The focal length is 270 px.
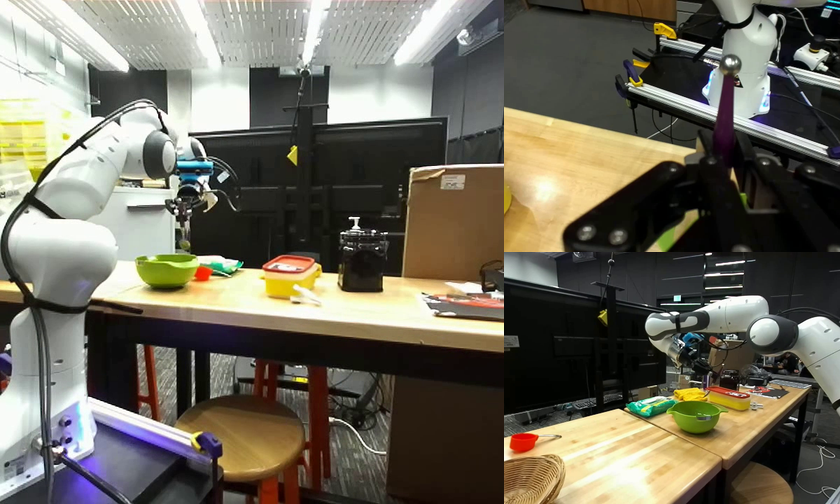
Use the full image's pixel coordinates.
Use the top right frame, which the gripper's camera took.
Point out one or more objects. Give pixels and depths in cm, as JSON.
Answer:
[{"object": "purple-handled spoon", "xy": [724, 108], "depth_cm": 14.6}]

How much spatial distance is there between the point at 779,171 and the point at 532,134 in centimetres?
42.1

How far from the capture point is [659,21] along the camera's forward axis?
2516 millimetres

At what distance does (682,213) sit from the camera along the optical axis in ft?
0.407

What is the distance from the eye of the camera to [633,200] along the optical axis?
99mm

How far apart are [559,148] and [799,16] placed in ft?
3.047

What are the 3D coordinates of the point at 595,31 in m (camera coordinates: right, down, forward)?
(-0.710, -0.880, 2.512)

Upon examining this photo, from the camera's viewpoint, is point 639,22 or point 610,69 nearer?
point 610,69

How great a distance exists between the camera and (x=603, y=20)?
2639 mm

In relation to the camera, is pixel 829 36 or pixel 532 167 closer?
pixel 532 167

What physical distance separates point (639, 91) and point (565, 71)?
1.603 metres

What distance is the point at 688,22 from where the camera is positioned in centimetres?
97.7

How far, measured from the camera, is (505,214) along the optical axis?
0.354 metres

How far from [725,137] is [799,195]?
0.194 ft

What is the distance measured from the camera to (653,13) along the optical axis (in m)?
2.474

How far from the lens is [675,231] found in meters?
0.339

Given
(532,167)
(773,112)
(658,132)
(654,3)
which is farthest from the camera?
(654,3)

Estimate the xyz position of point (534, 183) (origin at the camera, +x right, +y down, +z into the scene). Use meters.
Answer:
(-0.192, 0.081, 0.383)
